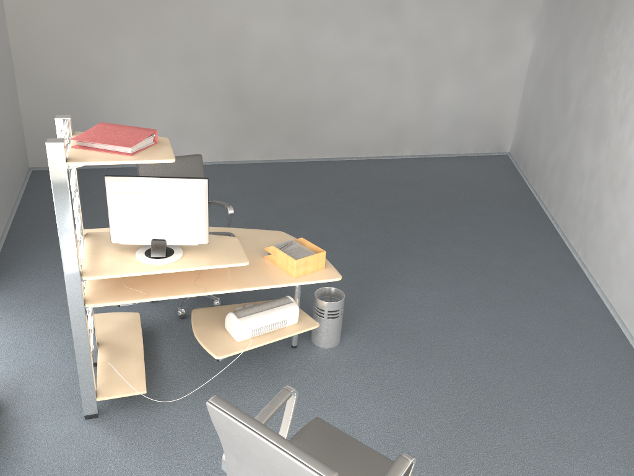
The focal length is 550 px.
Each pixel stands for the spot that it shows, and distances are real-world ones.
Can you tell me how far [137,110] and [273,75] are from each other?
1.79 m

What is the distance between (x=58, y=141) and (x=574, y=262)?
4699 millimetres

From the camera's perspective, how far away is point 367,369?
3.61 m

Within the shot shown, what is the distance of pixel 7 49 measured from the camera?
19.4ft

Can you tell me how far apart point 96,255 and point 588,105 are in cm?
501

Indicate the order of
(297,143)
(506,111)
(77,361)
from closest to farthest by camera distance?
(77,361) → (297,143) → (506,111)

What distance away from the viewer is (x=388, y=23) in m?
7.36

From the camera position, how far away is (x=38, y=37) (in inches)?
242

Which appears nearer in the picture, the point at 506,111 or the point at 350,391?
the point at 350,391

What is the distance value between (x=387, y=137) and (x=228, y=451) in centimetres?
671

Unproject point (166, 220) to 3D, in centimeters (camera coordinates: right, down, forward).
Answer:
(-79, -9, 289)

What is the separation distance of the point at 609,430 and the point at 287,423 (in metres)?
2.12

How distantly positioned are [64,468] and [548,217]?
5568mm

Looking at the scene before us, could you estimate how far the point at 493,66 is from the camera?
26.7ft

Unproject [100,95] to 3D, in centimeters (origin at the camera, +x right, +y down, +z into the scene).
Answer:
(-260, -171, 659)

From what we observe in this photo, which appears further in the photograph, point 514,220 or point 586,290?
point 514,220

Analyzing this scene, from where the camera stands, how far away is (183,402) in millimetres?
3212

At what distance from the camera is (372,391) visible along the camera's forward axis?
3414mm

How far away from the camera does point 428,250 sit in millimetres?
5342

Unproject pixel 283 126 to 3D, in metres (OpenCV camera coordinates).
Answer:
(-0.45, -1.52, 7.49)

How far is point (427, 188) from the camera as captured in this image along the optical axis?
278 inches

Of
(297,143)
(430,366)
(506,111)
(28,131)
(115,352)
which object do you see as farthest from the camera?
(506,111)

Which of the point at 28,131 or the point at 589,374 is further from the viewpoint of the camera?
the point at 28,131
